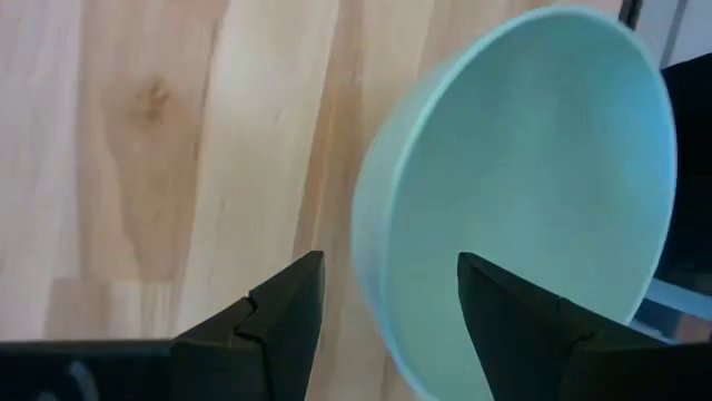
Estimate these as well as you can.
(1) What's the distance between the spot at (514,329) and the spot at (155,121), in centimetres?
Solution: About 13.9 centimetres
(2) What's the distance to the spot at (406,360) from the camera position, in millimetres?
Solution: About 113 millimetres
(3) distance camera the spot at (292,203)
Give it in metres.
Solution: About 0.167 metres
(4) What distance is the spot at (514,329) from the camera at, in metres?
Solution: About 0.074 metres
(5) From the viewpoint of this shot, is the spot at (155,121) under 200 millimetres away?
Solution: Yes
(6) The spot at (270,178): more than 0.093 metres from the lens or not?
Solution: Yes
